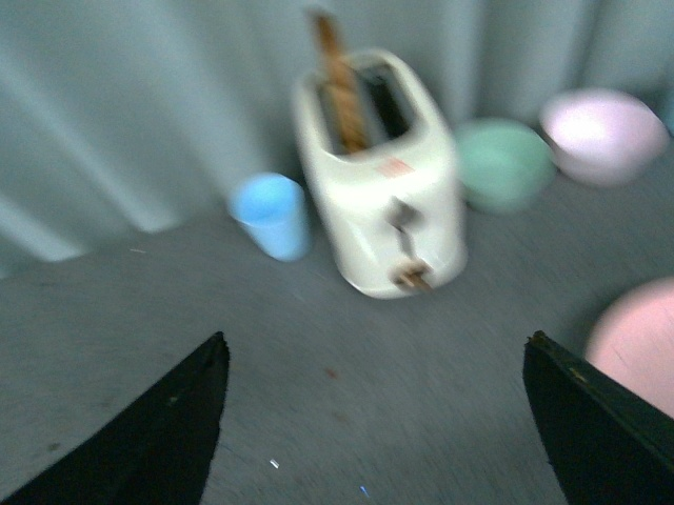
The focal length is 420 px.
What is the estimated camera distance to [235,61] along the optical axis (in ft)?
1.561

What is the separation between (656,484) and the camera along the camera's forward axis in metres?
0.064

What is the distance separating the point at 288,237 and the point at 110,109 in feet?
0.827

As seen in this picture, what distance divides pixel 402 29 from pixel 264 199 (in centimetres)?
25.5

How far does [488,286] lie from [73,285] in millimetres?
551

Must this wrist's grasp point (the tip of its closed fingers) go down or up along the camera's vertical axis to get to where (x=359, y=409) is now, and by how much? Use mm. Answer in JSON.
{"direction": "down", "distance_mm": 123}

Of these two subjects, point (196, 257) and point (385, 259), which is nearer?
point (385, 259)

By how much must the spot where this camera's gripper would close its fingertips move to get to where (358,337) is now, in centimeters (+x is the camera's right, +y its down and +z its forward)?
(1.4, 6.2, 34.6)

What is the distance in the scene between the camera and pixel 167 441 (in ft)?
0.227

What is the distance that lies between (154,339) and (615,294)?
50.9 cm

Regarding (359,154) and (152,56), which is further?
(152,56)

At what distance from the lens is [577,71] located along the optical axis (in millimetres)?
549

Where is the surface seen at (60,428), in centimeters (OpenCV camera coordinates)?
(-30.2, 18.6, 45.5)

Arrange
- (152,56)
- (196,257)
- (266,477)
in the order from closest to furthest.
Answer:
(266,477) < (152,56) < (196,257)

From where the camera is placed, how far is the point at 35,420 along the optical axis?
468mm

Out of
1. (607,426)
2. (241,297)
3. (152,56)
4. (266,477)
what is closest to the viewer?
(607,426)

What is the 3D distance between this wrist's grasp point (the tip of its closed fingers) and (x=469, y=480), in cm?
31.2

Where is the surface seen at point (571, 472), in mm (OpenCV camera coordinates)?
(47, 43, 83)

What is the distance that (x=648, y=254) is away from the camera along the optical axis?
17.24 inches

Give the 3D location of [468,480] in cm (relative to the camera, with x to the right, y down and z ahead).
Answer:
(10.9, 18.5, 34.8)

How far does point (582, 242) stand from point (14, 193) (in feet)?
2.264

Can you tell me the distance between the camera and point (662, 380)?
0.356 m

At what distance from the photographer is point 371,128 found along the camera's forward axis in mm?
404

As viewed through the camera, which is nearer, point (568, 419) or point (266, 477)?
point (568, 419)

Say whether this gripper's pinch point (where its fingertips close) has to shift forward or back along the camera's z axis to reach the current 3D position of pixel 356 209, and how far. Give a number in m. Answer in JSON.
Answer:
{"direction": "forward", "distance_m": 0.256}

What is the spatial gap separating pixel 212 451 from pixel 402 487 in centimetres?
31.6

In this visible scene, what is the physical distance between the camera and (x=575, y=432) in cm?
8.1
